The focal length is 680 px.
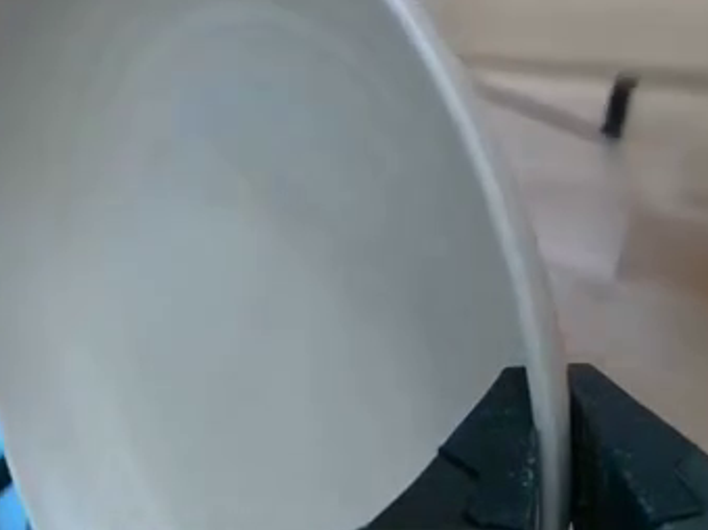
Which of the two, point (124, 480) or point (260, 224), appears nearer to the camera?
point (260, 224)

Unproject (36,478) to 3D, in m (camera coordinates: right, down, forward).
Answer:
(-0.090, 0.062, 0.213)

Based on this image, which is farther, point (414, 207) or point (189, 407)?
point (189, 407)

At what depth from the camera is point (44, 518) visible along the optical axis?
209 mm

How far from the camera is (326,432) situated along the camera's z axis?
0.168 meters

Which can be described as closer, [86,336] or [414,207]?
[414,207]

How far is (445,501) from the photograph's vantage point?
0.205 ft

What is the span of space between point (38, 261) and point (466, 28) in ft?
0.981

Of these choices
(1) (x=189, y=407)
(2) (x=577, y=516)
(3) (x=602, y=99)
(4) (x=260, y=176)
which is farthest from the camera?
(3) (x=602, y=99)

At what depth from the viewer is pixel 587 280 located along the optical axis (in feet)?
1.149

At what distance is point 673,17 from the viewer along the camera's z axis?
0.321m

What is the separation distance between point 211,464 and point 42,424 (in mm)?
57

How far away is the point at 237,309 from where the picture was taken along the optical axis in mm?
187

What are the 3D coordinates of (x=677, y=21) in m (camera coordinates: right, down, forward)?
(0.162, -0.123, 0.320)

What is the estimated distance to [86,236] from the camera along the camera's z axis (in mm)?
215

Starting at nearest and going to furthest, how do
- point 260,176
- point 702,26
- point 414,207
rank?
1. point 414,207
2. point 260,176
3. point 702,26

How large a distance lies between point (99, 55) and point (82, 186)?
40 mm

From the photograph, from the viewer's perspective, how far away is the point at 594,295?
1.139 ft

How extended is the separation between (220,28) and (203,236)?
55 millimetres

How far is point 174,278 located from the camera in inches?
7.92

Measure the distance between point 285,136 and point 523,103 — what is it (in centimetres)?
26.2

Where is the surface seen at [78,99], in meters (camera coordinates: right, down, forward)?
(-0.072, -0.044, 0.199)

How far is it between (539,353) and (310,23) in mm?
88
